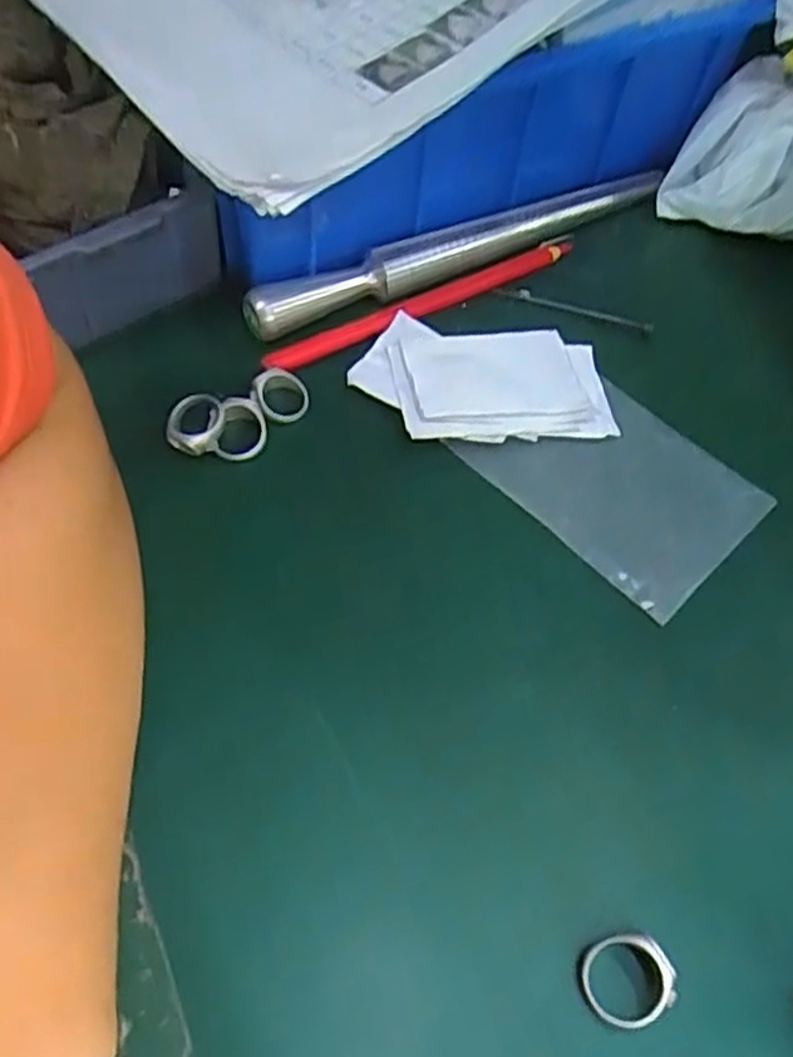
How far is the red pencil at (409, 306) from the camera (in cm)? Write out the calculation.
Edge pixels: (262, 368), (571, 245)
True size across the view ≈ 15.0 cm
Apparent size = sqrt((571 - 262)^2 + (368 - 245)^2) = 333 px
Focal length ≈ 810 px
Depth = focal length * true size / apparent size = 810 * 15.0 / 333 = 36.5 cm
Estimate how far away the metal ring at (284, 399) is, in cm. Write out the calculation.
Edge pixels: (251, 395), (309, 395)
True size across the view ≈ 2.4 cm
Apparent size = 309 - 251 = 58 px
Depth = focal length * true size / apparent size = 810 * 2.4 / 58 = 33.5 cm
